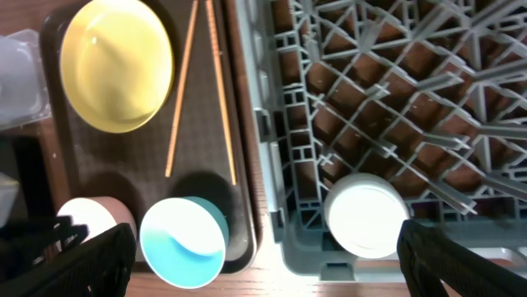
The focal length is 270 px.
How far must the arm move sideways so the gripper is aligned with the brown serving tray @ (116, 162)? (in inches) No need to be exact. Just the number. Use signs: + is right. -9
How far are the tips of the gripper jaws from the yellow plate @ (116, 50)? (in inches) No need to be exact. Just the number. 15
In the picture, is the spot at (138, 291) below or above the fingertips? below
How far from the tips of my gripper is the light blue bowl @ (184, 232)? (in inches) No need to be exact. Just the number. 12
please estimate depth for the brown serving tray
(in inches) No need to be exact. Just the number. 16
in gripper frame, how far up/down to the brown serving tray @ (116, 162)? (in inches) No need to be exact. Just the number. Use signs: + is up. -5
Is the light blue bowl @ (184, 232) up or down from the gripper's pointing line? down
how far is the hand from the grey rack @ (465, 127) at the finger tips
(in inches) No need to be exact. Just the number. 12
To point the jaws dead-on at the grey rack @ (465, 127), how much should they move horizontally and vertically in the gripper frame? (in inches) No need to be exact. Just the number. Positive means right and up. 9, -1
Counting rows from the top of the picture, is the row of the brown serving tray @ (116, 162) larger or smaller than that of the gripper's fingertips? smaller
